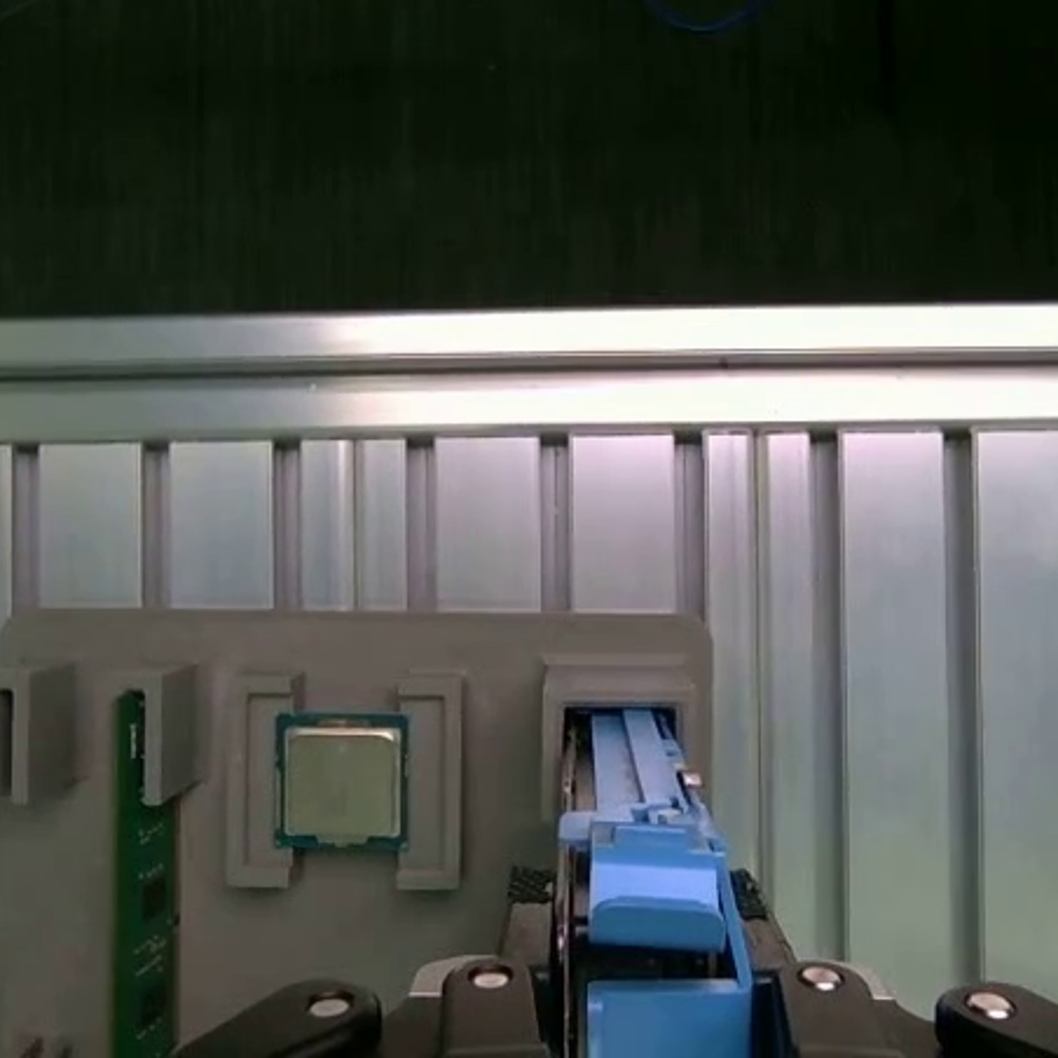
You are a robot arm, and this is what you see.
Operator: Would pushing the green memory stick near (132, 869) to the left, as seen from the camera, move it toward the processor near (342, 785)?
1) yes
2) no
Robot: 2)
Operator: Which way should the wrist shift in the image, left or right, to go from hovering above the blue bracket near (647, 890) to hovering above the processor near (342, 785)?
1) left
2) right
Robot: 1)
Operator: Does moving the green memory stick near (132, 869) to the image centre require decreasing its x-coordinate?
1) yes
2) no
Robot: 2)
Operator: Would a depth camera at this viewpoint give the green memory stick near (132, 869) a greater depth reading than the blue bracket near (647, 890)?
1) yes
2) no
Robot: 1)
